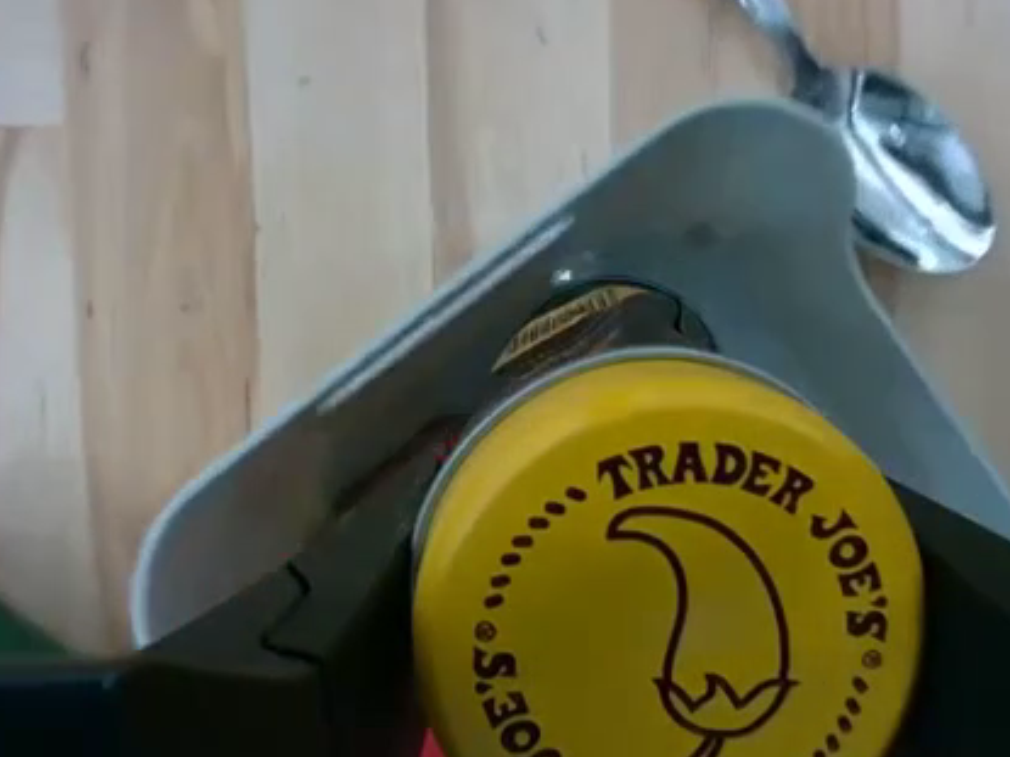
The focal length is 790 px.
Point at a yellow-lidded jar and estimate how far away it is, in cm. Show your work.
Position in the image: (670, 597)
Edge pixels: (414, 565), (921, 565)
Size in pixels = 921 - 414 = 507 px
Actual size ≈ 4.7 cm
Depth = focal length · actual size / size in pixels = 790 · 4.7 / 507 = 7.3 cm
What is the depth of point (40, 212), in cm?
18.9
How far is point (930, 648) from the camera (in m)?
0.07
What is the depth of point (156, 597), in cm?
11.4
